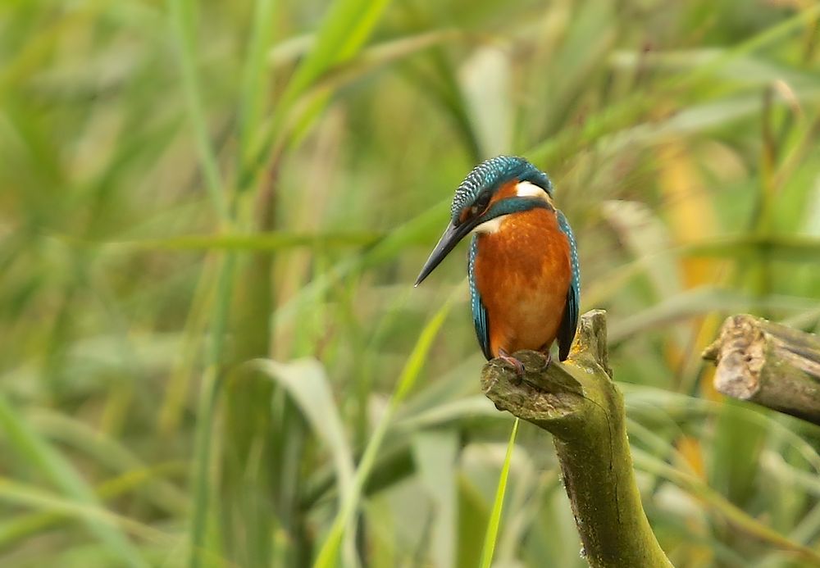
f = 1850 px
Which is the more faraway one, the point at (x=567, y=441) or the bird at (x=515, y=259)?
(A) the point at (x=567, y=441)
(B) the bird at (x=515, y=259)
(B) the bird at (x=515, y=259)
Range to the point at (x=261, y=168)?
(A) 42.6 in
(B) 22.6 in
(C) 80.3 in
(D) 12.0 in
(A) 42.6 in
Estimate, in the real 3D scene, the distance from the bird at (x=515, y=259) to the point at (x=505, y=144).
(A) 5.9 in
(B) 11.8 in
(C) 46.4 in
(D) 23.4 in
(B) 11.8 in
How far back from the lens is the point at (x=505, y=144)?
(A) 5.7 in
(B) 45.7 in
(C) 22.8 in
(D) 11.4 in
(B) 45.7 in
